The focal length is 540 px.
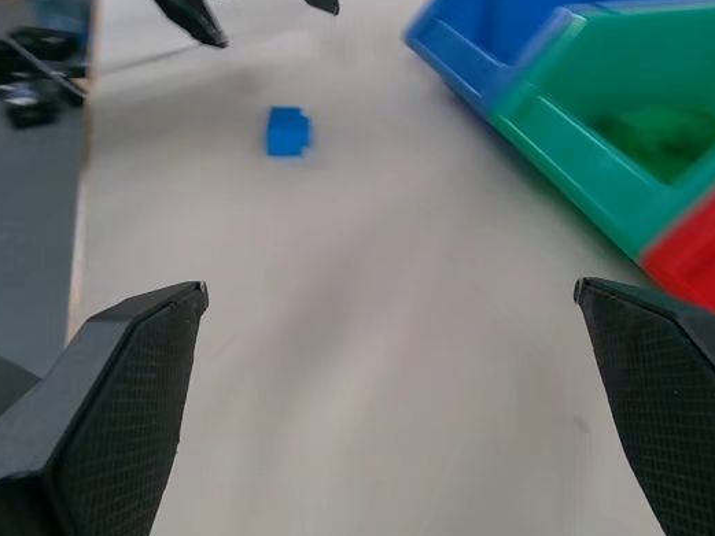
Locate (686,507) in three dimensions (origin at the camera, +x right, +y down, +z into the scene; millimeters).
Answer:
(42, 31, 69)

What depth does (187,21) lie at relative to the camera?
33.1 centimetres

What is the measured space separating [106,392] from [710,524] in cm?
7.3

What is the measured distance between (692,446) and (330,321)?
0.153 m

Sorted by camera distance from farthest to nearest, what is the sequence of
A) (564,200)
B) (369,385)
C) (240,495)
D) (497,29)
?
(497,29) → (564,200) → (369,385) → (240,495)

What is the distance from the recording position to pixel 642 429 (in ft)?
0.257

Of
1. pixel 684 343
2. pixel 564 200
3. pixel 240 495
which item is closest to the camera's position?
pixel 684 343

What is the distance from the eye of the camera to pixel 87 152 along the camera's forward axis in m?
0.295

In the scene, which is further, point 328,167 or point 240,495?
point 328,167

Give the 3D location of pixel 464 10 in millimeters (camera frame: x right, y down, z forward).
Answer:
(71, -172, 354)

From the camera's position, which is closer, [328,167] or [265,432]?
[265,432]

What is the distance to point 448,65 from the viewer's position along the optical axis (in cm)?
32.0

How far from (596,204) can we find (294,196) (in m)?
0.140

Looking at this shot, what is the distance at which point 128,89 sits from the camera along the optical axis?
352 mm

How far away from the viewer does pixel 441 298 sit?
0.727 ft

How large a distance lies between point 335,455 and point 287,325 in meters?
0.057

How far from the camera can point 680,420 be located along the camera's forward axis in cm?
7.0

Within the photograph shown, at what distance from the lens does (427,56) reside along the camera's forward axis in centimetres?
33.5

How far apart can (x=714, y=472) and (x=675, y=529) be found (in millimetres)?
13

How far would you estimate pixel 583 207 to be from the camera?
22.9 centimetres

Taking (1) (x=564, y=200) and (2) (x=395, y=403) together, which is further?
(1) (x=564, y=200)

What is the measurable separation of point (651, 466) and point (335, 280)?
6.35 inches

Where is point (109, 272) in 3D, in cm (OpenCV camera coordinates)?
(-10.3, 0.2, 22.7)
